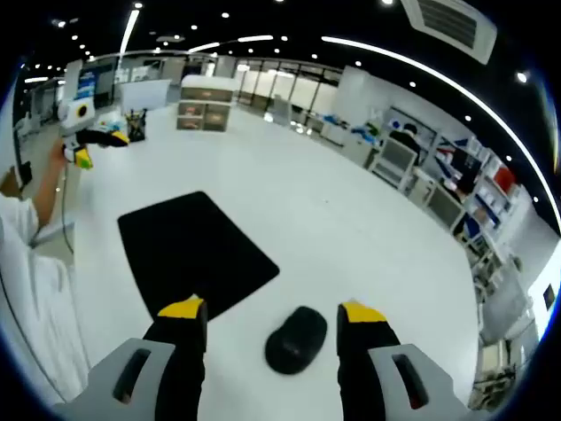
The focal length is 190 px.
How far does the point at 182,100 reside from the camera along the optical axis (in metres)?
0.593

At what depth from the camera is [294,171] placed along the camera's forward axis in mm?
626

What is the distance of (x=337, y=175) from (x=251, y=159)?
0.349 m

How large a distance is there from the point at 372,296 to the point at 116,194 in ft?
1.889

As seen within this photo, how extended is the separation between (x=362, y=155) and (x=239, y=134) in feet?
7.180

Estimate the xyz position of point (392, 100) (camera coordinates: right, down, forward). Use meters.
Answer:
(2.910, -2.879, 3.627)

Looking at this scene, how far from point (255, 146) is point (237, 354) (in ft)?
2.301

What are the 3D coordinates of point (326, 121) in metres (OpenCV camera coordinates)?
(0.776, -1.490, 2.839)

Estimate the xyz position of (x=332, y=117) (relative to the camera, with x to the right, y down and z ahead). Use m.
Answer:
(0.953, -1.694, 3.023)

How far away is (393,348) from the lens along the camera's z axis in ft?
0.175

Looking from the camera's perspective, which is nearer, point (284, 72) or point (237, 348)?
point (237, 348)

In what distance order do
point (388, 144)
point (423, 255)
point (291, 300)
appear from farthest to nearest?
point (388, 144) → point (423, 255) → point (291, 300)

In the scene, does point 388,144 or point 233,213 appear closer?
point 233,213

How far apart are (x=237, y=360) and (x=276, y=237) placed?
22.7 cm

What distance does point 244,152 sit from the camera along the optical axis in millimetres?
641

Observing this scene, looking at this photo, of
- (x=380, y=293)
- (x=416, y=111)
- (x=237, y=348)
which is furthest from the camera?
(x=416, y=111)

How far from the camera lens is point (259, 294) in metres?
0.247

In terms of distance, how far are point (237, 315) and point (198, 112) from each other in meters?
0.765

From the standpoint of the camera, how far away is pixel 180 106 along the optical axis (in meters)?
0.608

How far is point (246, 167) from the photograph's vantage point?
0.553m

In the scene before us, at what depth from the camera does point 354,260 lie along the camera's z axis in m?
0.360

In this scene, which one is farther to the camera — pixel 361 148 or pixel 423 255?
pixel 361 148

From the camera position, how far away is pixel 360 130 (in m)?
2.541
